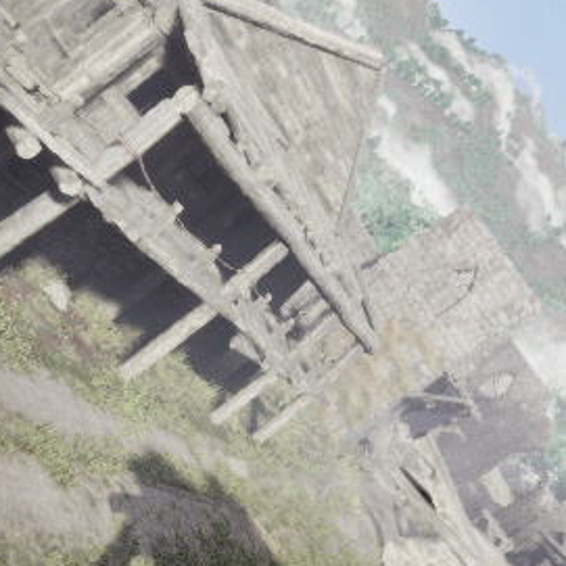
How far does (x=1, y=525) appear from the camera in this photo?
8415 mm

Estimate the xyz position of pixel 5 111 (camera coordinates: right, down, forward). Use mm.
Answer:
(-3890, -2383, 10628)

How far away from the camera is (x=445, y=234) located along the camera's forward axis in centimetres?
3108

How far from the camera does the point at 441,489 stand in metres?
5.86

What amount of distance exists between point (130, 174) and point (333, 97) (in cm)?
512

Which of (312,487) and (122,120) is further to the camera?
(312,487)

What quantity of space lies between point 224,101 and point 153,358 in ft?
20.0

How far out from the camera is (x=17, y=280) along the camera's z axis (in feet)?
46.4

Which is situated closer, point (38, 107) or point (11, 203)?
point (38, 107)

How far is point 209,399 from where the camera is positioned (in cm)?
1981

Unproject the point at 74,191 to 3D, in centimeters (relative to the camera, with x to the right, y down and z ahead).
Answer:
(-314, -135, 1116)

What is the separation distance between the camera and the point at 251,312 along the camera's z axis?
16.4 meters

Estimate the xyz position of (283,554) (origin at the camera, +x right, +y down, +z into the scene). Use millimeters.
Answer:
(60, 6852, 16275)

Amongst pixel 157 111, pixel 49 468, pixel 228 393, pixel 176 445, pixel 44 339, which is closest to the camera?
pixel 49 468

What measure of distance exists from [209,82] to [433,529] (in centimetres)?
850

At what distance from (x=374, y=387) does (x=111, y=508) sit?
20.3m

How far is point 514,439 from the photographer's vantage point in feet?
163

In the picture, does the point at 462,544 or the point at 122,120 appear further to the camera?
the point at 122,120

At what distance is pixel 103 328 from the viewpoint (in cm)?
1569

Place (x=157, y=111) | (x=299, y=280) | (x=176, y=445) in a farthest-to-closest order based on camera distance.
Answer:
1. (x=299, y=280)
2. (x=176, y=445)
3. (x=157, y=111)

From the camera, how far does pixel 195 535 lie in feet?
41.8

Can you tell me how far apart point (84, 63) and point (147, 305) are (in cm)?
679

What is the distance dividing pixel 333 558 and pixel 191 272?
10699 millimetres
